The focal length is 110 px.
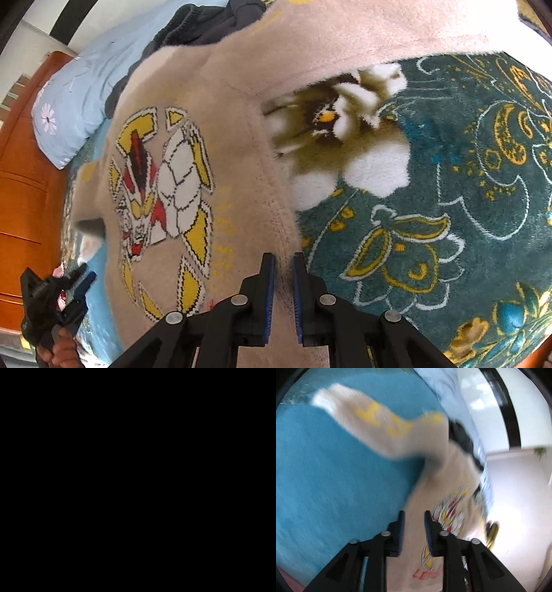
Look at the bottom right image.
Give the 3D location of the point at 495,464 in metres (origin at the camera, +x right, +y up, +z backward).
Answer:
(2.506, 0.624, -2.465)

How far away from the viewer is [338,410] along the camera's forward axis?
0.378ft

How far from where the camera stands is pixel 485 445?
1380 millimetres

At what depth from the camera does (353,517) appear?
139 millimetres

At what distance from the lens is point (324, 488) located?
0.373 ft

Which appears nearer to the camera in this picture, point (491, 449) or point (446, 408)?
point (446, 408)

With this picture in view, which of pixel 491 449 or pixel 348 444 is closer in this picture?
pixel 348 444

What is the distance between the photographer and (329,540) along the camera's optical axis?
10.6cm

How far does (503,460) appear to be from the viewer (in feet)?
7.524

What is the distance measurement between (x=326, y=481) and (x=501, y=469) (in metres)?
3.407

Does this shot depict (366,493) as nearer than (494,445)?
Yes

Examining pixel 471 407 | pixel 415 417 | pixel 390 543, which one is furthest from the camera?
pixel 471 407

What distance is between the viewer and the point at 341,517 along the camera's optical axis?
12.6cm

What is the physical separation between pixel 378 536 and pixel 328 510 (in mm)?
106

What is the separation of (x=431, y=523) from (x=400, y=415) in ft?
0.788

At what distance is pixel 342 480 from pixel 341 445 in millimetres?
54

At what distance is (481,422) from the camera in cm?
112.7

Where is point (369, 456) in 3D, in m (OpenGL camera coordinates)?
(-0.074, 0.047, -0.165)

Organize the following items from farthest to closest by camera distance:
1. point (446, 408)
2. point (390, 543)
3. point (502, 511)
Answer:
1. point (502, 511)
2. point (446, 408)
3. point (390, 543)

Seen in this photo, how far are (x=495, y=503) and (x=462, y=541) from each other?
2.678 metres

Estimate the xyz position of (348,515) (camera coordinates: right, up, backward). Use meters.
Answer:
(-0.097, -0.046, -0.134)

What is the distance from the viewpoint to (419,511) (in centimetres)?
17.7
